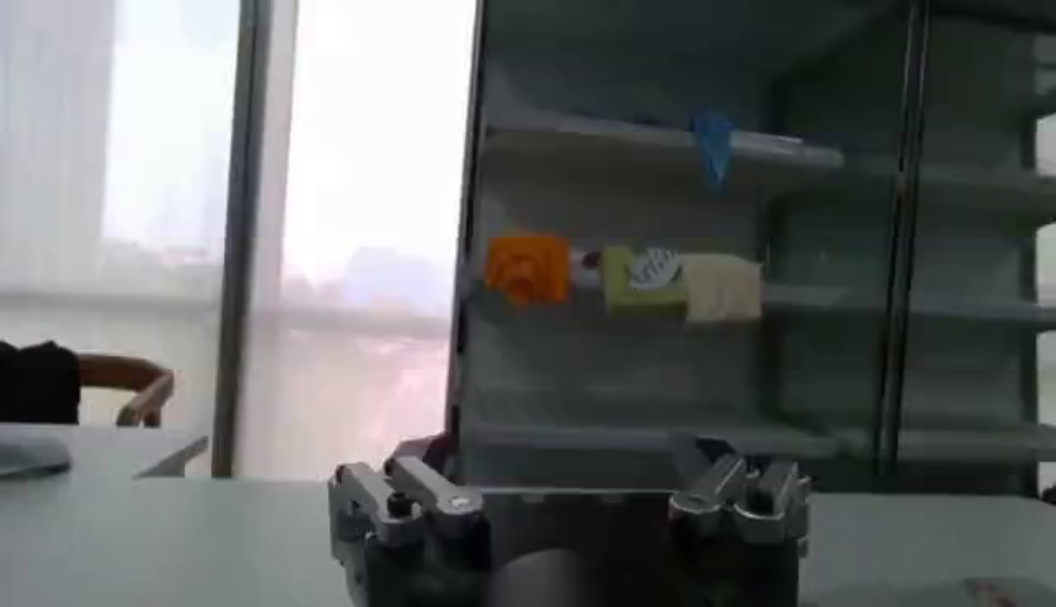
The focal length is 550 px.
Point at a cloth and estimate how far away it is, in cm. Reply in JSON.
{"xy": [723, 277], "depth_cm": 125.6}
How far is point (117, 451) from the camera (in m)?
0.680
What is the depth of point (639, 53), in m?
1.645
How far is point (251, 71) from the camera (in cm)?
168.9
